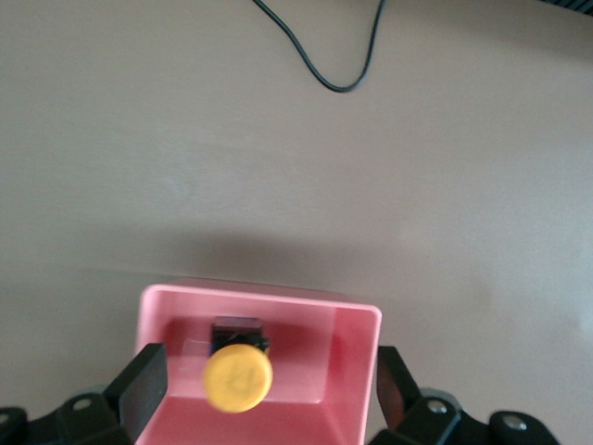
**Which lies at the greater depth: the orange-yellow button located at 239,376 or the pink tray located at 351,361?**
the pink tray

**Give me the range from the camera to the spot at 118,192.**
26.5 cm

**Is the distance from the camera to the spot at 33,176 smaller than the distance from the camera to the spot at 519,357? Return a boolean.**
true

**Is the camera more than 74 cm away from the spot at 428,368? Return a boolean.**
false

